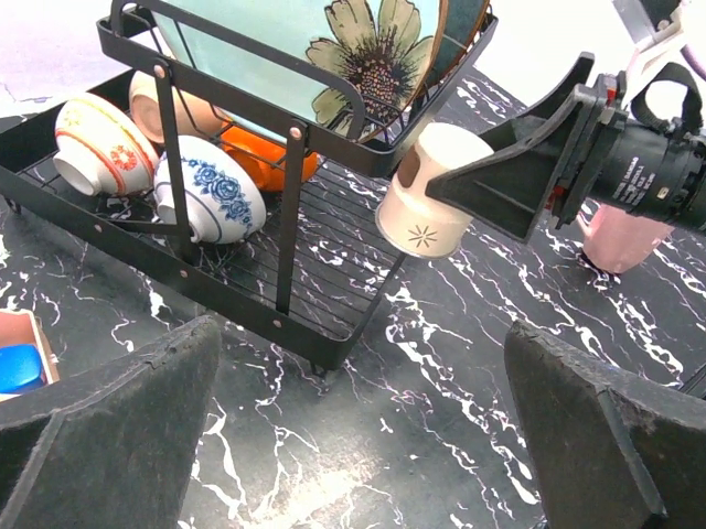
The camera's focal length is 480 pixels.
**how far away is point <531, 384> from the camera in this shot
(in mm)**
123 mm

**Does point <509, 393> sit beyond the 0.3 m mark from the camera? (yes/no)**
Yes

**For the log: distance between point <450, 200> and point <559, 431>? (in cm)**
24.3 cm

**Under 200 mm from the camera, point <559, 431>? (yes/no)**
Yes

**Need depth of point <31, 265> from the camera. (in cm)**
46.7 cm

